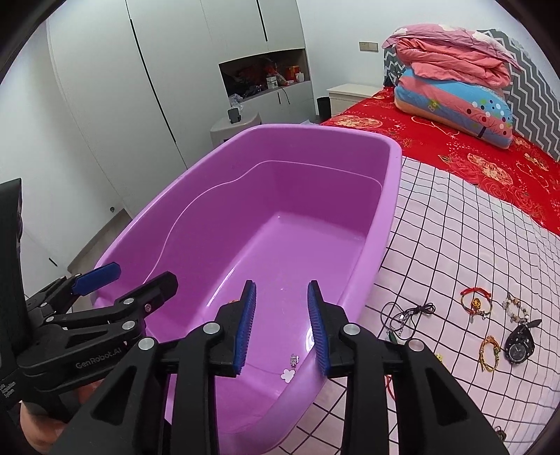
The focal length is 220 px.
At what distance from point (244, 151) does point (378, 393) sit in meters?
0.35

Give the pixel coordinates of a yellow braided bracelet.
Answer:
[488,352]

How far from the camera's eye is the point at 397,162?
195 millimetres

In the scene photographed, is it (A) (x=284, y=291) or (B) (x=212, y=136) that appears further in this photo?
(B) (x=212, y=136)

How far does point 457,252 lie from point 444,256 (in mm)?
37

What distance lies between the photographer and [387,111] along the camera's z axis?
2.710 feet

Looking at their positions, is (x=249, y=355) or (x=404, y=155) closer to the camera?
(x=249, y=355)

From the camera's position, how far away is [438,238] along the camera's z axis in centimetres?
32.9

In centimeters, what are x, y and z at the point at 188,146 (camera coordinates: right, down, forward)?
(-63.8, -63.0, 127.7)

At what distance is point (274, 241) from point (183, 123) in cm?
125.7

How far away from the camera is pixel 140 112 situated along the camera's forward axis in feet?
3.01

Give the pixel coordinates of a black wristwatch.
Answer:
(520,345)

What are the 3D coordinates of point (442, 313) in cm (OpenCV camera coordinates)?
(24.5, 11.3, 24.6)

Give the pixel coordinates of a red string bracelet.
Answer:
[476, 303]

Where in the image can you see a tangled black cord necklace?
(406, 319)

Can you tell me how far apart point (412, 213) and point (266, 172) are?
29.9 cm

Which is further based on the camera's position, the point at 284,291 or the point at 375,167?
the point at 284,291

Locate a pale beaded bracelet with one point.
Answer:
(515,308)

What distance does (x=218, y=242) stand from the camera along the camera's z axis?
335 millimetres

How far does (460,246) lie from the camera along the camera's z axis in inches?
12.10

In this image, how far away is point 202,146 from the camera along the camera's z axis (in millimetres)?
1359

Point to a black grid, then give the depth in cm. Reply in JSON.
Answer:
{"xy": [455, 245], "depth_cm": 31.1}

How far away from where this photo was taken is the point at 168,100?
3.293 ft
